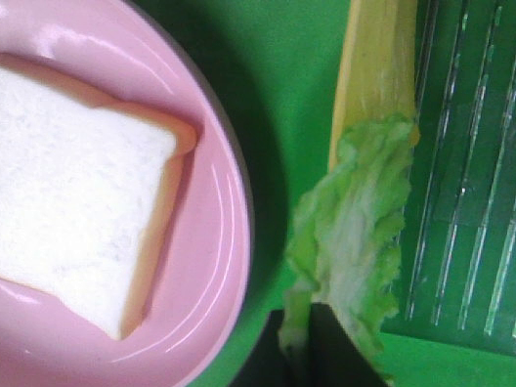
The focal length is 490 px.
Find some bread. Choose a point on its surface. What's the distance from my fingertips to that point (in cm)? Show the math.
Where the fingertips would meet: at (290, 343), depth ≈ 12.0 cm
Bread: at (80, 166), depth ≈ 21.2 cm
Forward = object depth - fingertip depth = 21.2 - 12.0 = 9.2 cm
Right of the fingertips ≈ -9.1 cm
Down from the fingertips ≈ -5.3 cm
Distance = √(forward² + right² + down²) = √(9.2² + (-9.1)² + (-5.3)²) = 14.0 cm
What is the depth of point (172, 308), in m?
0.246
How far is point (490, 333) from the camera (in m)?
0.216
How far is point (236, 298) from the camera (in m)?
0.213
